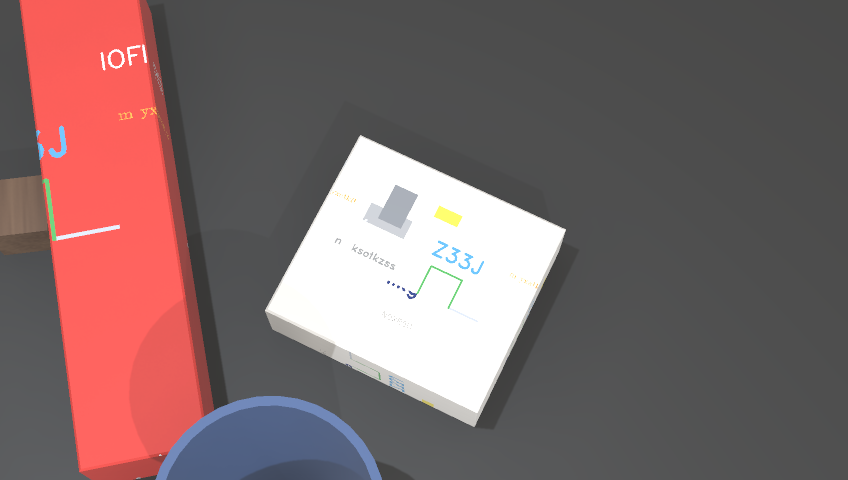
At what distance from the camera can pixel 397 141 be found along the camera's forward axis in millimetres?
552

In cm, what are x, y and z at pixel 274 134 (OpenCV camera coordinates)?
(-5.9, -4.2, 55.2)

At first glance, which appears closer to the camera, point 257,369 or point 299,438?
point 299,438

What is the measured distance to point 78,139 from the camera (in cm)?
51.2

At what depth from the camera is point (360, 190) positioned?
1.687 ft

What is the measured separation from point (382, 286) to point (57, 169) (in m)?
0.13

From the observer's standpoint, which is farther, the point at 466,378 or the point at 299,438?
the point at 466,378

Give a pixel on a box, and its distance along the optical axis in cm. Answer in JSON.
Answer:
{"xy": [415, 279], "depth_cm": 50.4}

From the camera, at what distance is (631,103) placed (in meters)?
0.56

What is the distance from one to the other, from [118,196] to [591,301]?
181 mm

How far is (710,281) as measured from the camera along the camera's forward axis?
1.753 feet

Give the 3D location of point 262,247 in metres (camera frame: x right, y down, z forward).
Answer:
(-0.063, 0.003, 0.538)

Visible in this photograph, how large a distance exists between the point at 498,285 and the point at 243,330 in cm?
10.0

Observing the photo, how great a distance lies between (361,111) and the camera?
1.823 ft

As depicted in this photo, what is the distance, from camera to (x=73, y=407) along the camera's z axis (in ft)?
1.58

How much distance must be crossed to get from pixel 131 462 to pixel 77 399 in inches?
1.15

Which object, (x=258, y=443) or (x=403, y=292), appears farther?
(x=403, y=292)

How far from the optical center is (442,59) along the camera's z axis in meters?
0.56
